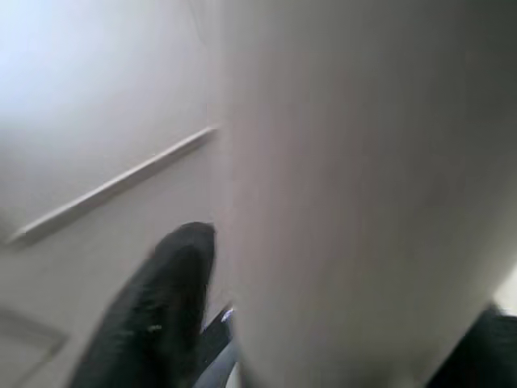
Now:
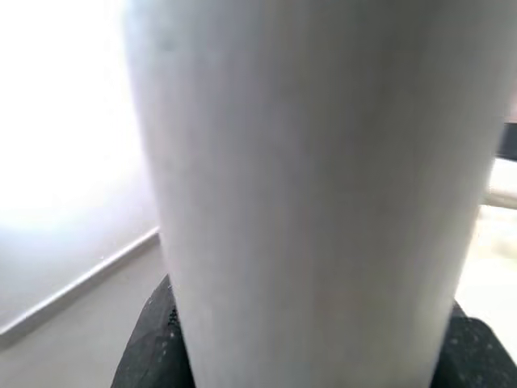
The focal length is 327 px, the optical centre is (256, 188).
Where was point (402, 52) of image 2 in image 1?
out of view
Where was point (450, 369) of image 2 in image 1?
on the gripper
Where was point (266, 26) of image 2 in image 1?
out of view
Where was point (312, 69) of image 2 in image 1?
out of view
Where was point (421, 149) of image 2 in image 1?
out of view
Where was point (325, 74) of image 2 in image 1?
out of view
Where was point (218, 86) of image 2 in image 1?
out of view
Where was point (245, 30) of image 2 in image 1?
out of view
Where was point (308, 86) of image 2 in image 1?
out of view
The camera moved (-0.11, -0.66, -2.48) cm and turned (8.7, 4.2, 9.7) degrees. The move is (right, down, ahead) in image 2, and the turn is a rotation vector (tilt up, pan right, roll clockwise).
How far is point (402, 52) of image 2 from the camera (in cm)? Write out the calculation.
In image 1: out of view, so can't triangulate
Estimated depth ≈ 4.1 cm
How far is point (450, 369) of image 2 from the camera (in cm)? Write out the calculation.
In image 1: it moves with the camera, so can't triangulate
Estimated depth ≈ 6.2 cm
